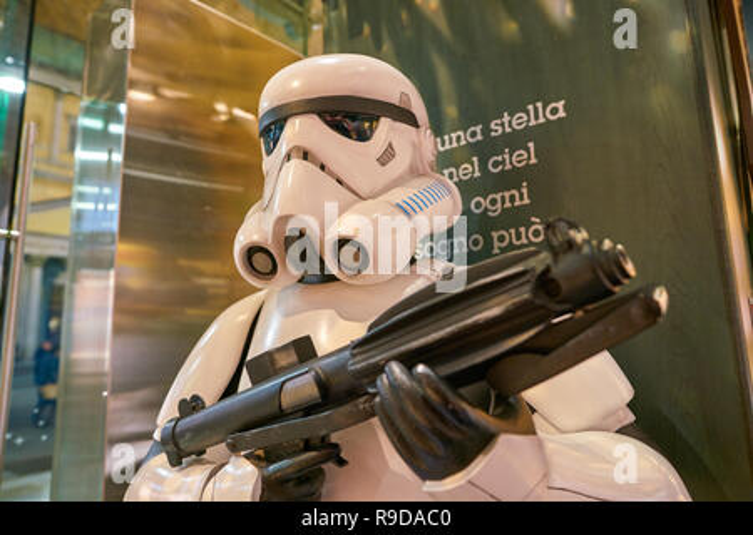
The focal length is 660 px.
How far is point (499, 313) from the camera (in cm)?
65.2
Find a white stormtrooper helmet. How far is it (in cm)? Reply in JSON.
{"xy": [342, 174], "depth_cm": 95.2}
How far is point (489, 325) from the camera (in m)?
0.66
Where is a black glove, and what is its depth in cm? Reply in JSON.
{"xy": [432, 422], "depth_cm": 65.9}
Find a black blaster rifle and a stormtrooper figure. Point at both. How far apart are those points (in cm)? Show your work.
Black blaster rifle: at (442, 335), depth ≈ 67.8 cm
Stormtrooper figure: at (357, 280), depth ≈ 91.2 cm
Difference across the image ≈ 10.8 cm
Depth difference = 91.2 - 67.8 = 23.4 cm
Total distance = √(difference across the image² + depth difference²) = √(10.8² + 23.4²) = 25.8 cm
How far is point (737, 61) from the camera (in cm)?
107.6
